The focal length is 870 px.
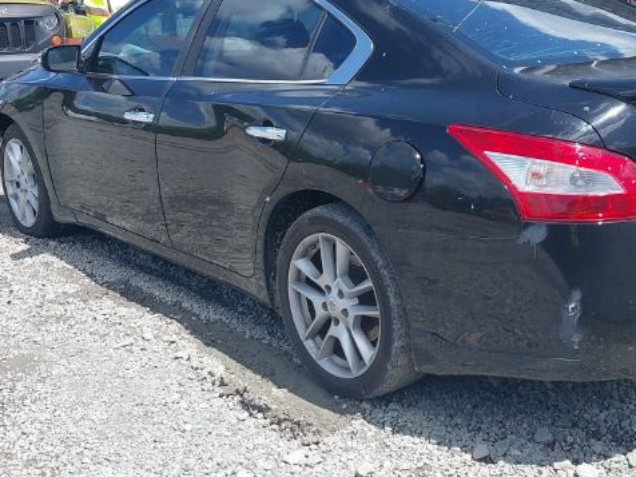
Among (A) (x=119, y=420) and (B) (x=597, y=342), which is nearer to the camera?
(B) (x=597, y=342)

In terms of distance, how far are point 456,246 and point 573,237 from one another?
0.39 meters

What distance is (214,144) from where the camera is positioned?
3.72 meters

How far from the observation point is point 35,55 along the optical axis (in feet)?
29.2

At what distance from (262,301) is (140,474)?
40.0 inches

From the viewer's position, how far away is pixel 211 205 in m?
3.82

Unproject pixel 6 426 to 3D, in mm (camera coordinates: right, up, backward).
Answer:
(-1140, -692, -3312)

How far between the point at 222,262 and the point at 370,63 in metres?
1.19

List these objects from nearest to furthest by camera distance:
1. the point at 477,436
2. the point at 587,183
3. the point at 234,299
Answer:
the point at 587,183 → the point at 477,436 → the point at 234,299

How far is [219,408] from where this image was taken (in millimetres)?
3356

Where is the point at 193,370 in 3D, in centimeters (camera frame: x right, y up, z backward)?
(-52, -55, -369)

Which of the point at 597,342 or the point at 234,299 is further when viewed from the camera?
the point at 234,299

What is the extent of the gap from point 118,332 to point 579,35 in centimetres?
243

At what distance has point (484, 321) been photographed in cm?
275

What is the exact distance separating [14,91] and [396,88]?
10.4 feet

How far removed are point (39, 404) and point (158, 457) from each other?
0.69 metres

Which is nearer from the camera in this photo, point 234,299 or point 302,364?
point 302,364

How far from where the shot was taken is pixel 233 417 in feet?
10.8

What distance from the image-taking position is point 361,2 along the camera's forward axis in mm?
3291

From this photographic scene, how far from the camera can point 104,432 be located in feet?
10.6

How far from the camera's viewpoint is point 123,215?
4534 millimetres

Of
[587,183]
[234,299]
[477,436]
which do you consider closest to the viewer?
[587,183]

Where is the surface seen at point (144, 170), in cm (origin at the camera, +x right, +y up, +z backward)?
(-82, 32, -423)
